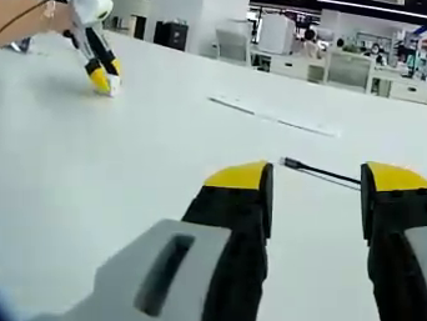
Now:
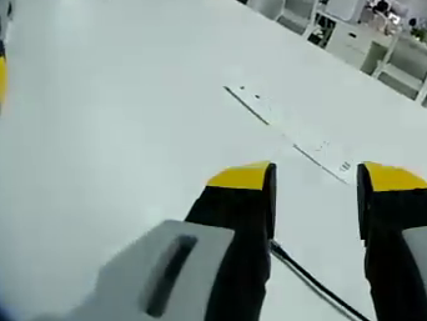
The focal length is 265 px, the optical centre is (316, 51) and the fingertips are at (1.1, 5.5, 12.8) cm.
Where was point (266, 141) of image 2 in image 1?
[255, 130]
